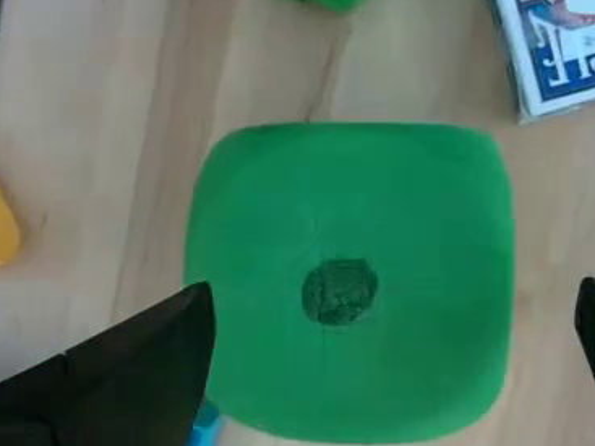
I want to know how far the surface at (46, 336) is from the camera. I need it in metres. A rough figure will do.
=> 0.25 metres or so.
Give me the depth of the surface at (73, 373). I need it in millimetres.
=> It's roughly 71 millimetres from the lens.
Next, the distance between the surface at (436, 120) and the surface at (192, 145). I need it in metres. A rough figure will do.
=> About 0.10 metres.
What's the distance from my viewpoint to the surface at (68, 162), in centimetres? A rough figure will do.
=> 24 centimetres, roughly.
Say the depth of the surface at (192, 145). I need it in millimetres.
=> That's 223 millimetres.
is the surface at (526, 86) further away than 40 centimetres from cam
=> no
